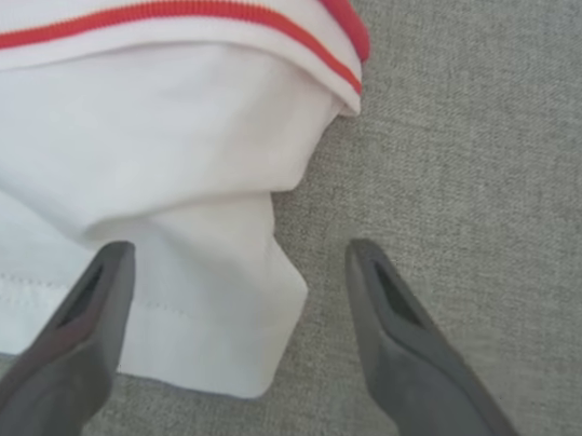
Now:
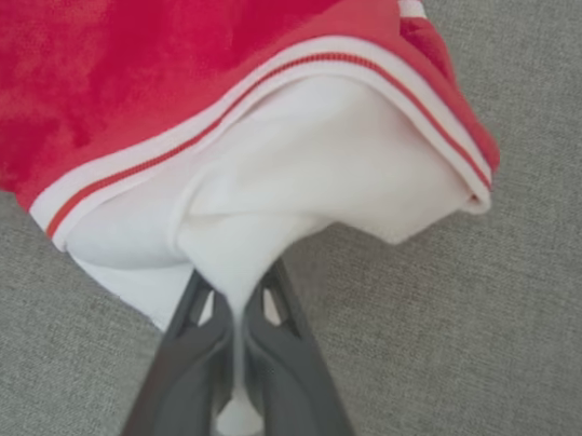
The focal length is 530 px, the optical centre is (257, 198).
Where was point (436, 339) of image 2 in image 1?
[330, 211]
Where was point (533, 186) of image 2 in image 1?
[418, 35]
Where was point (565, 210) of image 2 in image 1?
[455, 58]
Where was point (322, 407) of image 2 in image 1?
on the gripper
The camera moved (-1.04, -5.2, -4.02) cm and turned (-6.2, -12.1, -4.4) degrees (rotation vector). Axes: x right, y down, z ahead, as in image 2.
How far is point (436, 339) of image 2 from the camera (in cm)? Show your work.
Same point in image 1: (330, 211)
Lens distortion: small
Without the rotation = (330, 211) rotated by (6.2, 12.1, 4.4) degrees = (451, 163)
Shift in y = 163 − 339 = -176 px
Pixels from centre = 163 − 198 = -35 px
Depth = (focal length × move down − pixels from centre × move ahead) ÷ shift = (530 × (-5.2) − (-35) × (-4.02)) ÷ (-176) = (-2756 − 140.7) ÷ (-176) = -2896.7 ÷ (-176) = 16.5 cm
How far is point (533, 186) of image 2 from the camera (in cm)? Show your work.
Same point in image 1: (418, 35)
Lens distortion: small
Without the rotation = (418, 35) rotated by (6.2, 12.1, 4.4) degrees = (578, -31)
Shift in y = -31 − 186 = -217 px
Pixels from centre = -31 − 198 = -229 px
Depth = (focal length × move down − pixels from centre × move ahead) ÷ shift = (530 × (-5.2) − (-229) × (-4.02)) ÷ (-217) = (-2756 − 920.58) ÷ (-217) = -3676.58 ÷ (-217) = 16.9 cm
